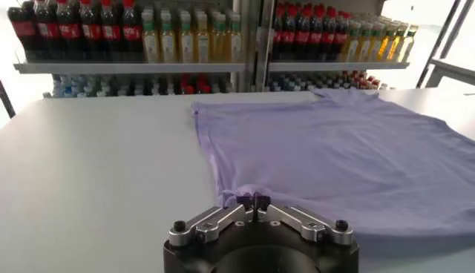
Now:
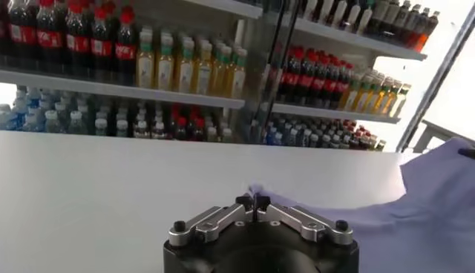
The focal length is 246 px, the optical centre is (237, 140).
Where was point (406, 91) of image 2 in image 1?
[413, 33]
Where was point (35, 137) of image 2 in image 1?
[69, 101]
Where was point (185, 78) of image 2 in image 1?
[187, 49]
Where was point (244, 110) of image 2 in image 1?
[246, 73]
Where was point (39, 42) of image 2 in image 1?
[62, 35]
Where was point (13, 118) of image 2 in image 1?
hidden
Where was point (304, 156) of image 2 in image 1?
[282, 98]
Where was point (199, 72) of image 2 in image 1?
[198, 42]
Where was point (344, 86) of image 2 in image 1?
[343, 36]
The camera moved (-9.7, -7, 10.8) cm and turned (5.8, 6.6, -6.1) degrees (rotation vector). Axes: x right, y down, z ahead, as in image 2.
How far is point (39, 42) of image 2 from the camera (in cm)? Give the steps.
Same point in image 1: (62, 35)
Lens distortion: small
With the camera's turn undone = (62, 35) rotated by (-5.8, -6.6, 6.1) degrees = (36, 35)
Disparity in y = 35 - 42 = -7 px, too small to triangulate
Estimated depth ≈ 74.5 cm
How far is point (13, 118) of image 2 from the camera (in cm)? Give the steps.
Same point in image 1: hidden, so can't triangulate
Estimated depth ≈ 83.8 cm
